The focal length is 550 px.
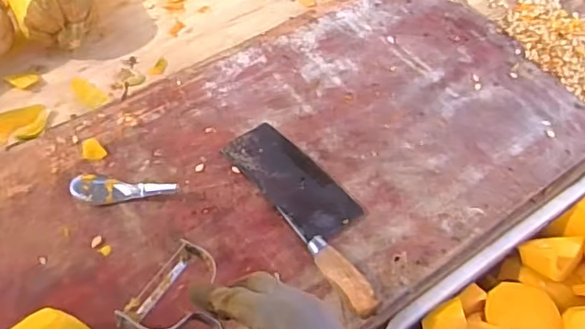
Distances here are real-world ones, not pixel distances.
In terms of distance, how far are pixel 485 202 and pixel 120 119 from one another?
458 millimetres

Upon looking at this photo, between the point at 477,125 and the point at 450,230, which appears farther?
the point at 477,125

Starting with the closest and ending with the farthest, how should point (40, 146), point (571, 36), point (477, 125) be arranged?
point (40, 146), point (477, 125), point (571, 36)

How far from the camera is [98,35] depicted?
2.616 ft

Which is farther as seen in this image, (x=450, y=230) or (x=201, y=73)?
(x=201, y=73)

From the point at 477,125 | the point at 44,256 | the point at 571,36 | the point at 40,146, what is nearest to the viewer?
the point at 44,256

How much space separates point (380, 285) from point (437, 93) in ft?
0.960

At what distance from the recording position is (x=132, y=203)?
2.042 ft

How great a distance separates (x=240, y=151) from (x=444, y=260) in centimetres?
27.0

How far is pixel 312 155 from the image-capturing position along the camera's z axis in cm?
67.9

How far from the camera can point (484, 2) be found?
876 mm

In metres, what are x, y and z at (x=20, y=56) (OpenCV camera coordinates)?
(-0.380, -0.151, 0.764)

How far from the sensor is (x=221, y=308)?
0.388m

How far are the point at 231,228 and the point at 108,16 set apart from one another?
0.415m

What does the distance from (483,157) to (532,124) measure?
93mm

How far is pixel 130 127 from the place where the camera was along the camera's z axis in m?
0.680

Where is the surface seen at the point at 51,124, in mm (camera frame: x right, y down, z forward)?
(-304, -50, 691)

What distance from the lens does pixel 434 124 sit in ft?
2.347

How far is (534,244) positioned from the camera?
678 millimetres

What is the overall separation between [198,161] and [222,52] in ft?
0.614

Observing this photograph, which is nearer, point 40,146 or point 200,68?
point 40,146

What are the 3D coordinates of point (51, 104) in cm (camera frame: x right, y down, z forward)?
(-31.5, -7.8, 71.4)

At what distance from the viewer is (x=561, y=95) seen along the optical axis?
761 millimetres
